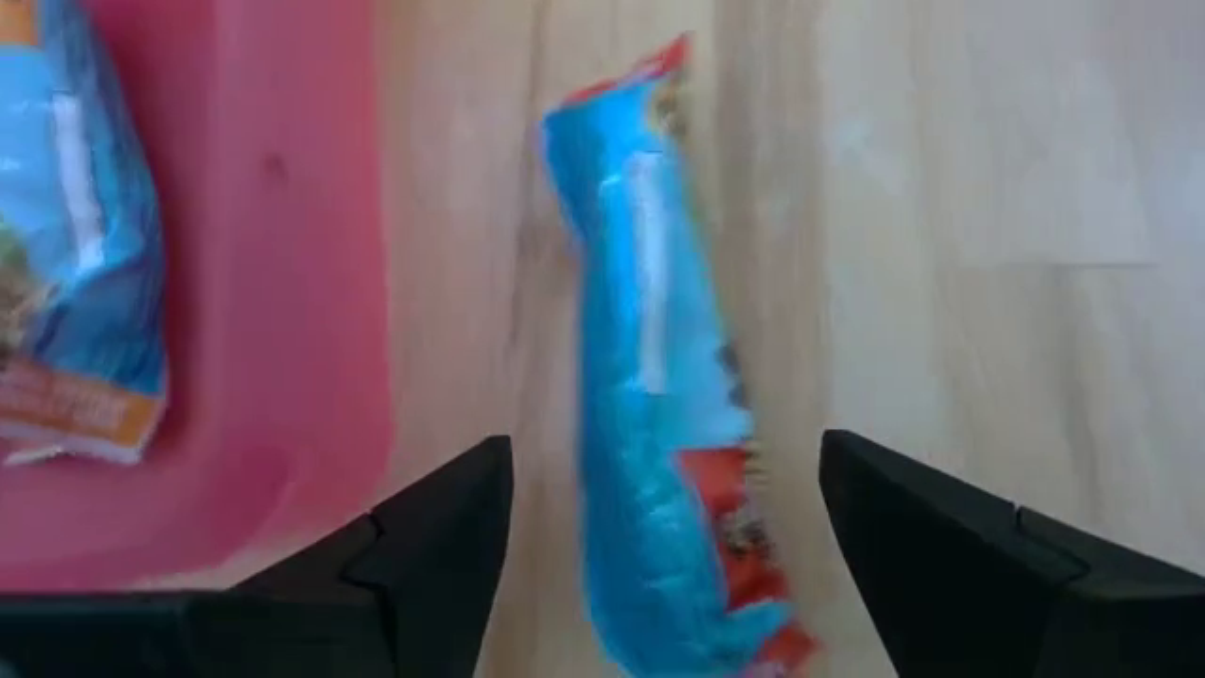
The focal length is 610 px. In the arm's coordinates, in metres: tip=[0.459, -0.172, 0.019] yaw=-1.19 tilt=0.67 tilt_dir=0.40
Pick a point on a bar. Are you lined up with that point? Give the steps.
Bar: pixel (648, 377)
Where the gripper would land if it went straight down: (663, 452)
Error right in the picture ~ -0.002 m
Error up in the picture ~ 0.011 m
Picture right, in the arm's axes = (cos(yaw), sin(yaw)) = (cos(-1.19), sin(-1.19)) = (0.372, -0.928)
Picture up, in the arm's axes = (-sin(yaw), cos(yaw)) = (0.928, 0.372)
Move = error right * picture right + error up * picture up = -0.002 * (0.372, -0.928) + 0.011 * (0.928, 0.372) = (0.009, 0.006) m
New position = tip + move = (0.459, -0.172) + (0.009, 0.006) = (0.468, -0.166) m
Distance to move = sqrt(0.009**2 + 0.006**2) = 0.011 m
Lined up (within 0.02 m)? 0.011 < 0.02, so yes
